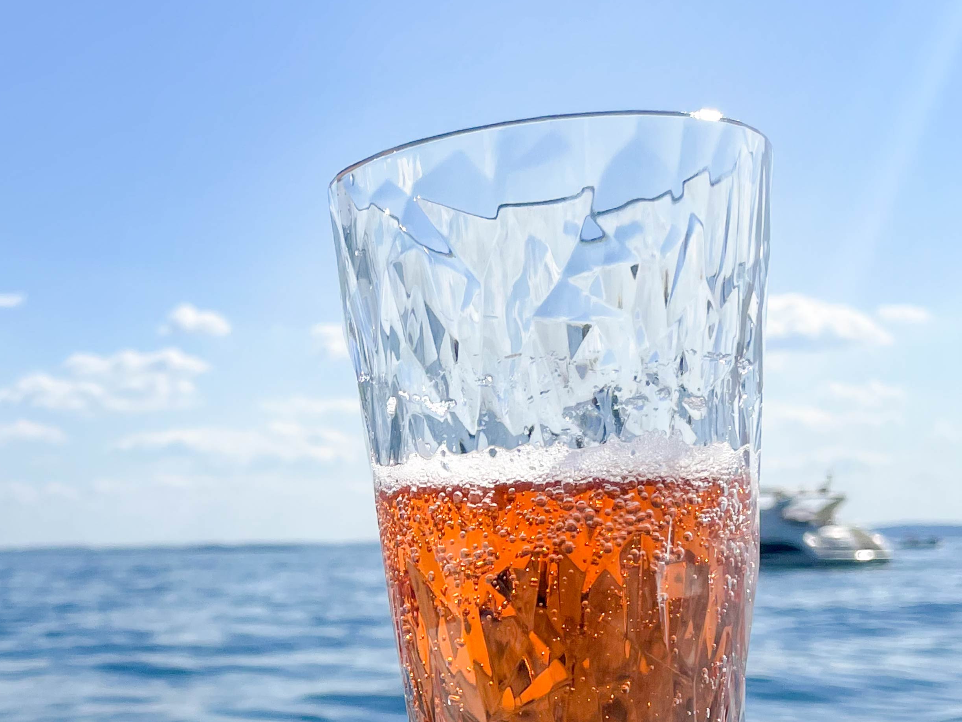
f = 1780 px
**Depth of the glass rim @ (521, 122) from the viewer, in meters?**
0.335 meters

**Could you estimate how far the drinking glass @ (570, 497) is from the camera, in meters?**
0.334 meters

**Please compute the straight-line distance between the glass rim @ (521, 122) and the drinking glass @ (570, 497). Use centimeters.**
7.1 centimeters

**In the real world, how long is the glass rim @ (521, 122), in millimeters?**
81 millimeters

